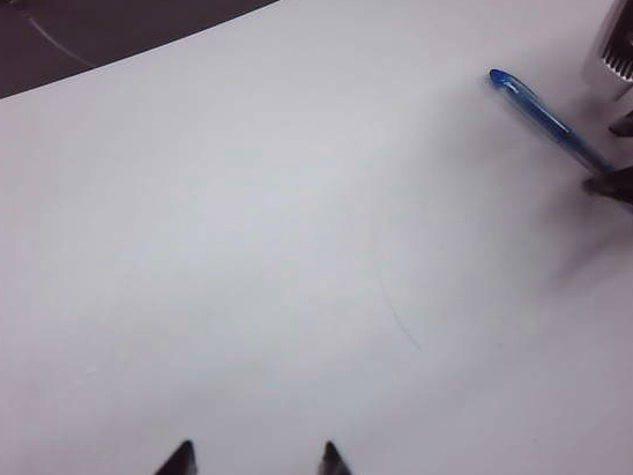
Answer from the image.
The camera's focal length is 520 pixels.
- direct distance pixel column 550, row 379–pixel column 589, row 254 (inches): 3.4
- spatial distance pixel column 56, row 176 to pixel column 312, row 348 (inches): 7.0
- viewer distance to pixel column 56, row 176 (inches): 11.9
- pixel column 589, row 254 camera depth (inches): 13.7
- distance camera to pixel column 616, row 193 (inches): 13.4
